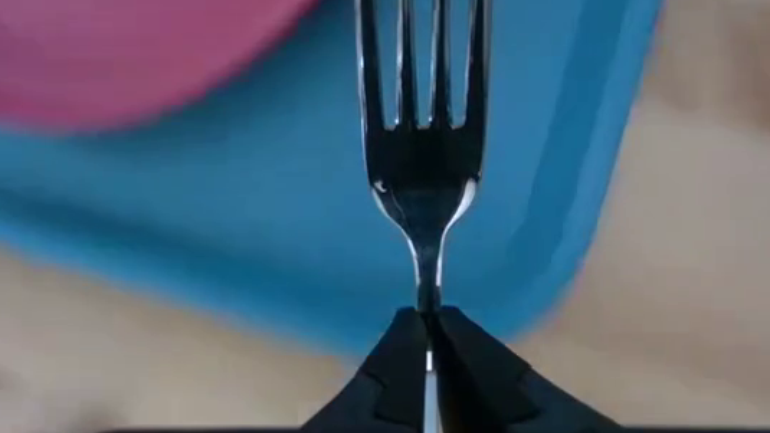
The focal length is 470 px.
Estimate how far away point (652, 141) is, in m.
0.180
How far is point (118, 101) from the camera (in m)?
0.181
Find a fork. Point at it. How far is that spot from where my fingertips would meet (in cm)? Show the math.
Where the fingertips would meet: pixel (436, 325), depth ≈ 10.9 cm
Fork: pixel (423, 158), depth ≈ 11.2 cm
Forward = object depth - fingertip depth = 11.2 - 10.9 = 0.3 cm
Right of the fingertips ≈ -0.3 cm
Down from the fingertips ≈ -3.9 cm
Straight-line distance = sqrt(forward^2 + right^2 + down^2) = sqrt(0.3^2 + (-0.3)^2 + (-3.9)^2) = 3.9 cm
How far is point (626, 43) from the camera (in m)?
0.163
